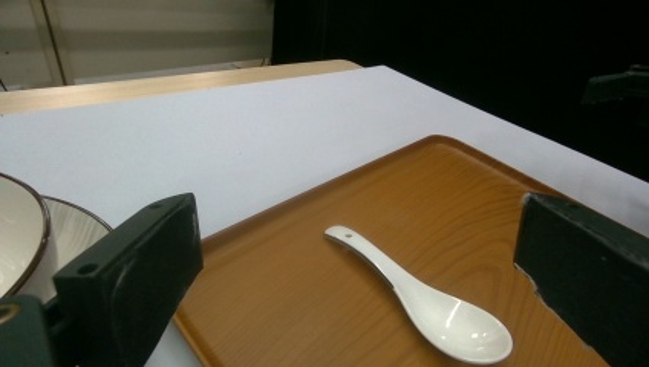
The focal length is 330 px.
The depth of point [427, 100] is 0.569 meters.
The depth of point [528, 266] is 0.084 meters.
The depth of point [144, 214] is 0.074 meters.
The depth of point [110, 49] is 1.240 meters.
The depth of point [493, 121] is 0.548 meters.
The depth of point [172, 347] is 0.168 meters.
